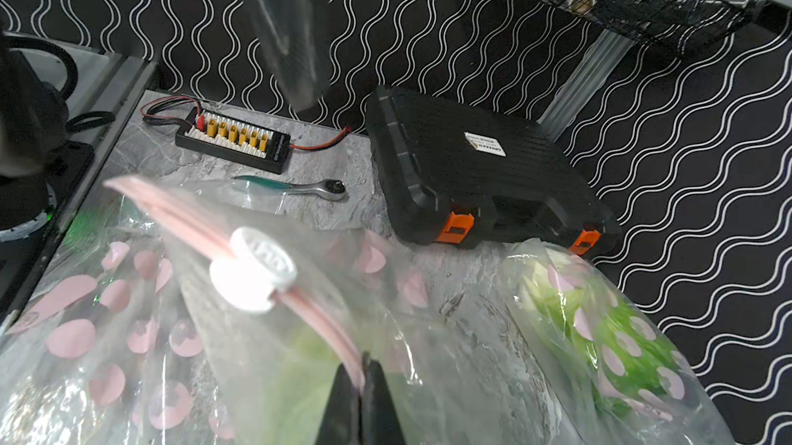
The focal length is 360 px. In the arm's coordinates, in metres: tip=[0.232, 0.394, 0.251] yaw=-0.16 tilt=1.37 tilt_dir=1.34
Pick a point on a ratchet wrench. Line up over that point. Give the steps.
Ratchet wrench: pixel (291, 188)
Where the gripper would land: below the picture
Offset right in the picture ≈ -0.018 m
Offset up in the picture ≈ 0.314 m
Picture right, in the arm's axes = (cos(yaw), sin(yaw)) = (cos(-0.16), sin(-0.16)) = (0.987, -0.159)
Picture up, in the arm's axes = (-sin(yaw), cos(yaw)) = (0.159, 0.987)
Move = offset right × picture right + offset up × picture up = -0.018 × (0.987, -0.159) + 0.314 × (0.159, 0.987) = (0.032, 0.313) m
Target = tip + move = (0.232, 0.394) + (0.032, 0.313) = (0.264, 0.707) m
Distance to move = √(0.032² + 0.313²) = 0.315 m
Lined up already (within 0.02 m)? 0.315 ≥ 0.02, so no
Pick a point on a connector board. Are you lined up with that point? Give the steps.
Connector board: pixel (233, 140)
Where the gripper would land: below the picture
Offset right in the picture ≈ -0.106 m
Offset up in the picture ≈ 0.355 m
Picture right, in the arm's axes = (cos(yaw), sin(yaw)) = (cos(-0.16), sin(-0.16)) = (0.987, -0.159)
Picture up, in the arm's axes = (-sin(yaw), cos(yaw)) = (0.159, 0.987)
Move = offset right × picture right + offset up × picture up = -0.106 × (0.987, -0.159) + 0.355 × (0.159, 0.987) = (-0.048, 0.367) m
Target = tip + move = (0.232, 0.394) + (-0.048, 0.367) = (0.184, 0.761) m
Distance to move = √((-0.048)² + 0.367²) = 0.370 m
Lined up (within 0.02 m)? 0.370 ≥ 0.02, so no
